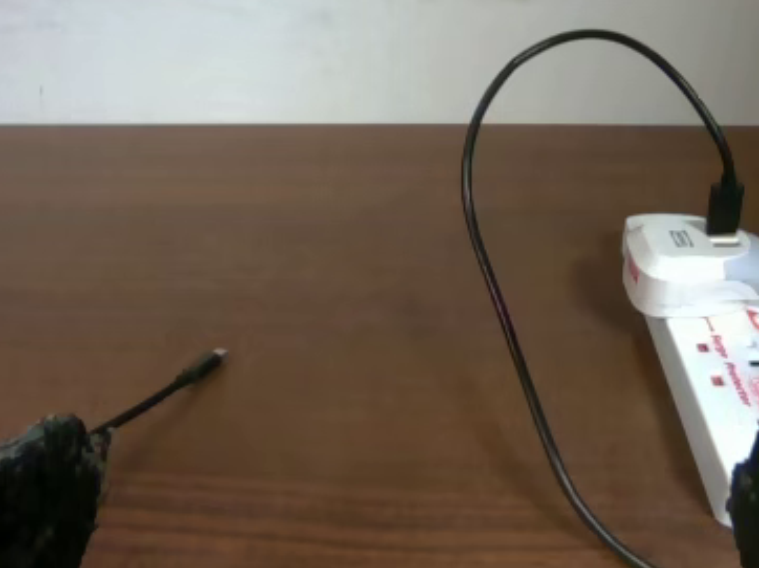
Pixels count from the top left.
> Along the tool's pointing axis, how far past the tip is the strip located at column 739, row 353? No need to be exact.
19 cm
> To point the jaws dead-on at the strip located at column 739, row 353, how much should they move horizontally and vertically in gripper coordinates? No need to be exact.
15 cm to the right, 12 cm down
